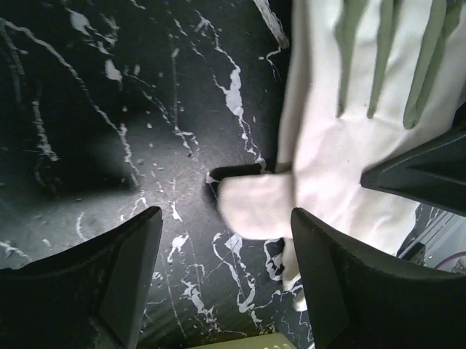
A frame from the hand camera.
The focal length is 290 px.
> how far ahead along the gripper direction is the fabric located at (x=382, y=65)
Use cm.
Estimated 9.8 cm.
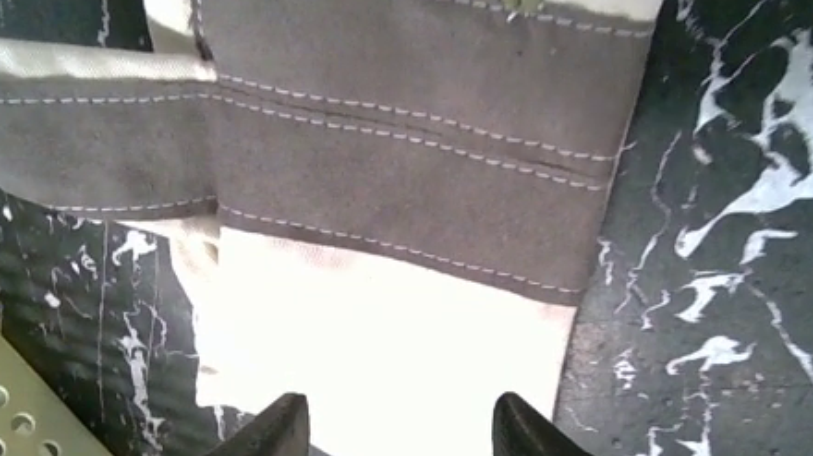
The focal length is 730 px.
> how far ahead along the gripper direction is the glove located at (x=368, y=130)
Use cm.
Estimated 8.1 cm.
